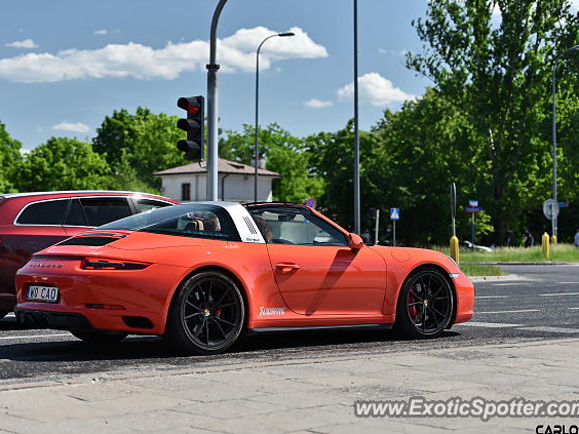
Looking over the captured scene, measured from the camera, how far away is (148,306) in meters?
8.18

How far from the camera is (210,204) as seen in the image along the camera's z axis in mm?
9271

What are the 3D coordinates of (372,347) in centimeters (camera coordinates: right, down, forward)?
(77, 122, 933)

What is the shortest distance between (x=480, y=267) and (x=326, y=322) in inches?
843

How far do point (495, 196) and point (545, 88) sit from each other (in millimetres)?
7596

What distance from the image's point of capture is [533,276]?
93.3 feet

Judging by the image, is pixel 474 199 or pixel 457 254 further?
pixel 474 199

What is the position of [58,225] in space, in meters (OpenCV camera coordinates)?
(-2.65, 0.09, 11.36)

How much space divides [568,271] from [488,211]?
3006 cm

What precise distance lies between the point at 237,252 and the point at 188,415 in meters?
3.32

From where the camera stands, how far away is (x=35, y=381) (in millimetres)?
6923

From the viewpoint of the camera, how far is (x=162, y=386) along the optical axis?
658 centimetres

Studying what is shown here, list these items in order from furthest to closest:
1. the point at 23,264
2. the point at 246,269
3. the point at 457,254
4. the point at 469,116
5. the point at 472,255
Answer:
the point at 469,116 > the point at 472,255 > the point at 457,254 > the point at 23,264 > the point at 246,269

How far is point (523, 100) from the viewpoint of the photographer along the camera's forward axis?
5900 centimetres

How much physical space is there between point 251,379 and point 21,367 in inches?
78.3

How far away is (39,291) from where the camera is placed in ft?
28.0

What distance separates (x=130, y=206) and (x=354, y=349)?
4.02 metres

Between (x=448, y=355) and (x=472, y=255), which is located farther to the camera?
(x=472, y=255)

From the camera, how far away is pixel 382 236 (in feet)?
261

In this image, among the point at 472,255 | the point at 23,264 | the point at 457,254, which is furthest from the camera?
the point at 472,255

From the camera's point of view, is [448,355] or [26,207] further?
[26,207]

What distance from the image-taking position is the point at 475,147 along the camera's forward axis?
208 feet

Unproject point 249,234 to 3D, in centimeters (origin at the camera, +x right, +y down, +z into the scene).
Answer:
(-36, 16, 906)
